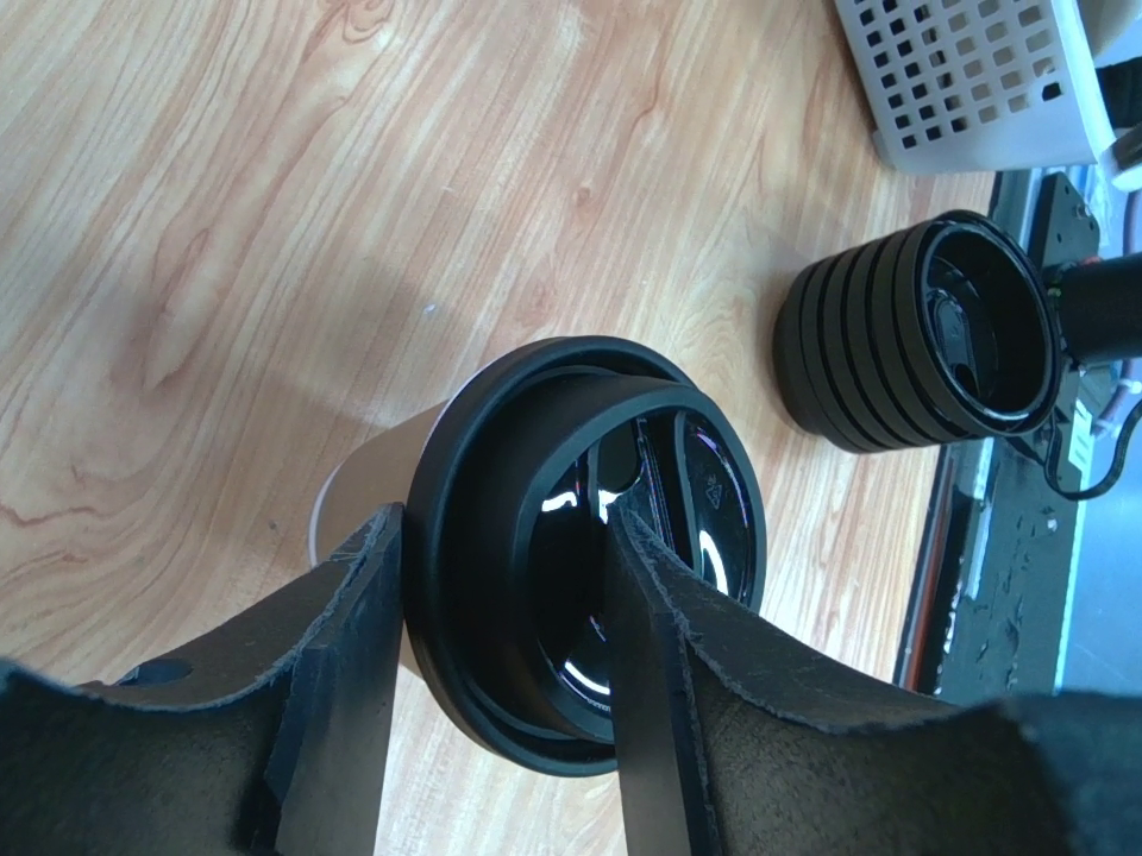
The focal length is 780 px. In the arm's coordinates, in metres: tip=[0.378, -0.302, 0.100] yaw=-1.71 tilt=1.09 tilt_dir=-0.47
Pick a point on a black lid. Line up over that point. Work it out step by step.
Black lid: pixel (578, 438)
Spot straight below the gripper: (504, 533)
Error right in the picture ≈ 0.003 m
Error up in the picture ≈ 0.017 m
Picture right, in the arm's axes = (cos(yaw), sin(yaw)) = (cos(-1.71), sin(-1.71)) = (-0.139, -0.990)
Picture up, in the arm's axes = (-sin(yaw), cos(yaw)) = (0.990, -0.139)
Move = error right × picture right + error up × picture up = 0.003 × (-0.139, -0.990) + 0.017 × (0.990, -0.139) = (0.016, -0.005) m
Target = tip + move = (0.378, -0.302) + (0.016, -0.005) = (0.394, -0.307) m
Distance to move = √(0.016² + (-0.005)²) = 0.017 m
Lined up already (within 0.02 m)? 0.017 < 0.02, so yes
